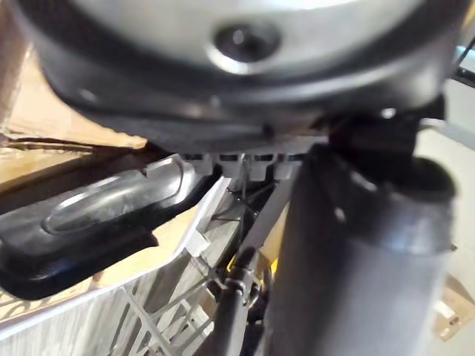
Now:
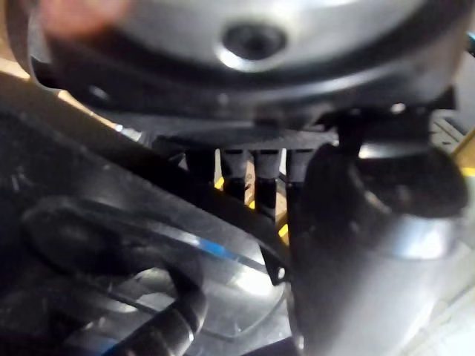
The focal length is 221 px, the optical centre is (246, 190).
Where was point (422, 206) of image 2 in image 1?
on the gripper
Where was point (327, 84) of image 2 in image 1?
moved
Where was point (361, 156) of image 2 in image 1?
moved
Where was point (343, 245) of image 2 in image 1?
on the gripper
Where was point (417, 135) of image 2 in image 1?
on the gripper
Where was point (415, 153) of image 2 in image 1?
moved
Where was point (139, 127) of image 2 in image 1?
on the gripper
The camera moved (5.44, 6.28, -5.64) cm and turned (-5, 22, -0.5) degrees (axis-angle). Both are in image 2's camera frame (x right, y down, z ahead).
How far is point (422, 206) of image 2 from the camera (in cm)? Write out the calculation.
Same point in image 1: it moves with the camera, so can't triangulate
Depth ≈ 3.8 cm
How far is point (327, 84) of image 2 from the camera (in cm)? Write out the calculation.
Same point in image 1: it moved, so can't triangulate
Depth ≈ 4.5 cm
